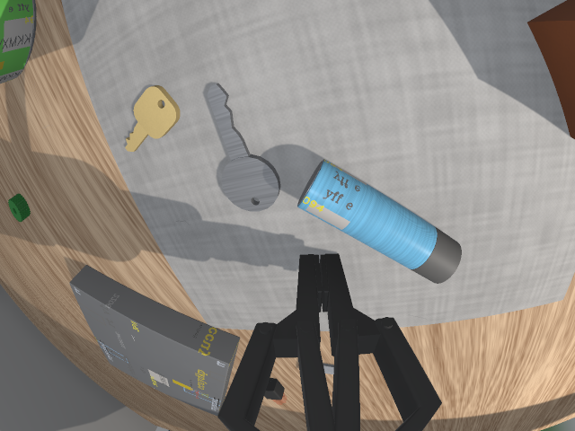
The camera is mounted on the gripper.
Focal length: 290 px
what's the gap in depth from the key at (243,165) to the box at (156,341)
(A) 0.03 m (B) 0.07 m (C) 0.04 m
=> (B) 0.07 m
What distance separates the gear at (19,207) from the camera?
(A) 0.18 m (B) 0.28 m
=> (A) 0.18 m
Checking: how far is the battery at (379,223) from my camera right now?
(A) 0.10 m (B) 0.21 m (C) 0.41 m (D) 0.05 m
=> (A) 0.10 m
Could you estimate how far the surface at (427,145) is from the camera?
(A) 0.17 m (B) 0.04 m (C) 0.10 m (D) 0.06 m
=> (C) 0.10 m
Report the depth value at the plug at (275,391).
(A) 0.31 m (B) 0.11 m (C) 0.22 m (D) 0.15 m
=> (C) 0.22 m
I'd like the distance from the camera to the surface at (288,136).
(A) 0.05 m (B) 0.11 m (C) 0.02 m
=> (B) 0.11 m
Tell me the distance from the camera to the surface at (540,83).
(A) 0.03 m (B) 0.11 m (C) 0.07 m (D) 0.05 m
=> (C) 0.07 m
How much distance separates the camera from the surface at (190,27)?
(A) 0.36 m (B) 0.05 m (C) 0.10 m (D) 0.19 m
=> (C) 0.10 m
